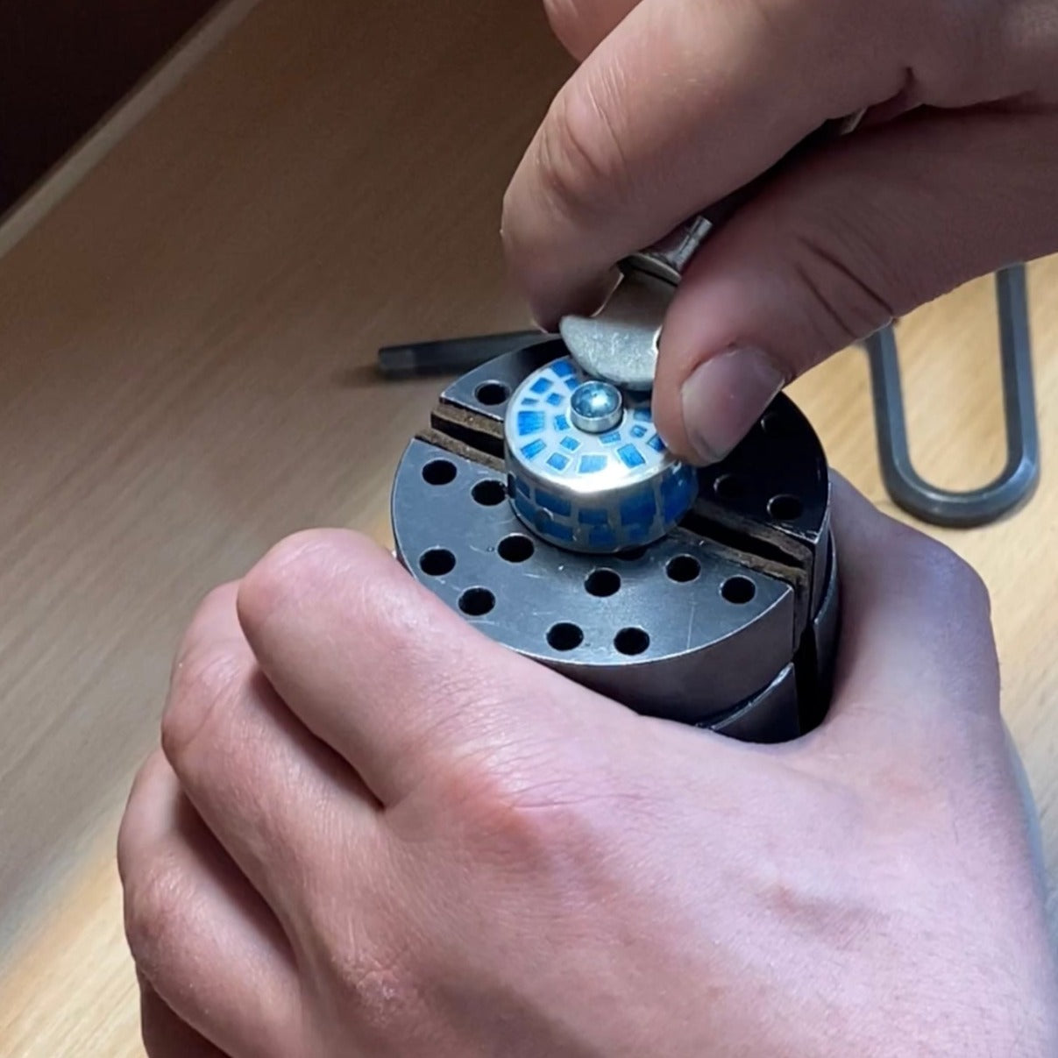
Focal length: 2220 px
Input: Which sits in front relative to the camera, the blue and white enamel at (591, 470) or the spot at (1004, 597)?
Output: the blue and white enamel at (591, 470)
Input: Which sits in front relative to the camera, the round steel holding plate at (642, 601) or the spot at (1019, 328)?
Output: the round steel holding plate at (642, 601)
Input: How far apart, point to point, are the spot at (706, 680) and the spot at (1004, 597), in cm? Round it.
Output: Approximately 11 cm.
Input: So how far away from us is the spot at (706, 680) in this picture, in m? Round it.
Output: Depth: 0.28 m.
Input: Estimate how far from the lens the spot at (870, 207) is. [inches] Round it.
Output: Its depth is about 12 in.
